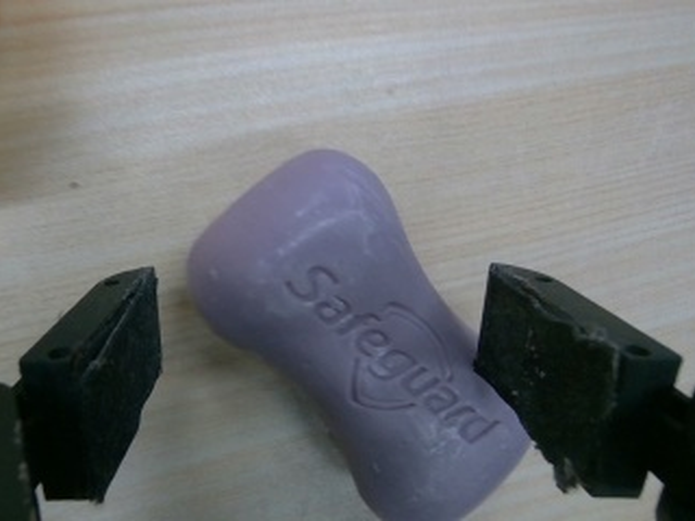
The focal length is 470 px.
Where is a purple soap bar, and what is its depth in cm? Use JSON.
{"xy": [311, 291], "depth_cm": 9.5}
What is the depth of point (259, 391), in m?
0.124
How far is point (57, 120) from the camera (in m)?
0.113
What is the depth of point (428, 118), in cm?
13.2
